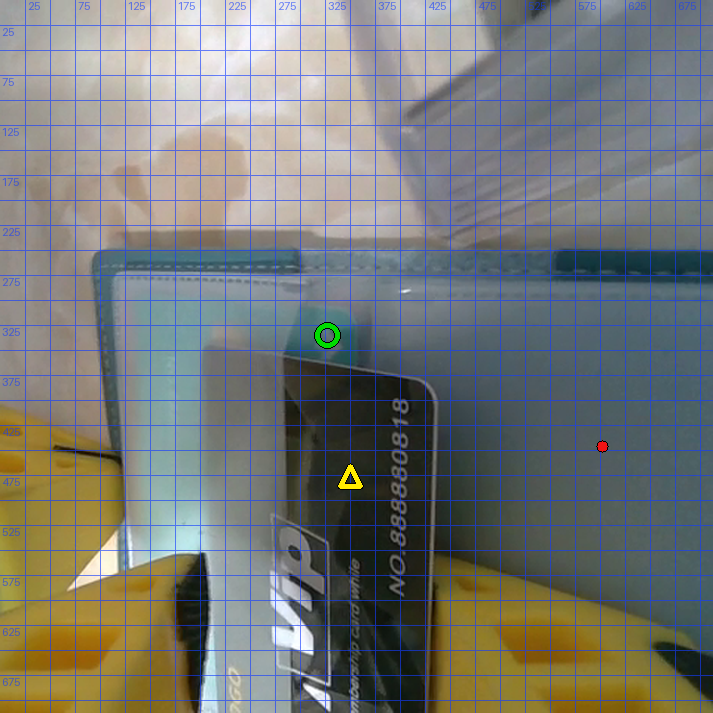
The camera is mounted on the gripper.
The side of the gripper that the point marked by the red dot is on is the right.
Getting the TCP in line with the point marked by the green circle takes 0.1 inches to the right and 1.4 inches up.
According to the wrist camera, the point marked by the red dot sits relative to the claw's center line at 1.1 inches up.
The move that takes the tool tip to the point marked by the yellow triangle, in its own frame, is 0.2 inches to the right, 0.8 inches up and 0.1 inches forward.
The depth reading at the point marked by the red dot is 3.0 inches.
